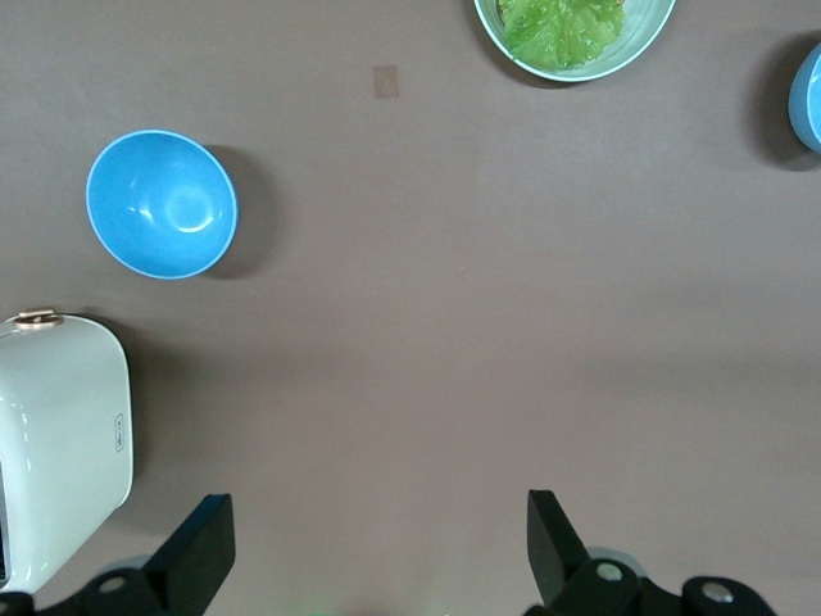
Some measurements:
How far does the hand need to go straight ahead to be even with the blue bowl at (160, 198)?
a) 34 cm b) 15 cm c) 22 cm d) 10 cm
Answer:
a) 34 cm
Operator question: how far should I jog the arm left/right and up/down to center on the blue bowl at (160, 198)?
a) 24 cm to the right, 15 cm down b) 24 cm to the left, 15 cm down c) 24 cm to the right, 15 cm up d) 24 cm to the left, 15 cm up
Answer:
d) 24 cm to the left, 15 cm up
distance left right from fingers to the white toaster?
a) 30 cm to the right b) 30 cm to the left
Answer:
b) 30 cm to the left
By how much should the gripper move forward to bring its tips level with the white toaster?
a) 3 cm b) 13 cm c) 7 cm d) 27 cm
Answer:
d) 27 cm
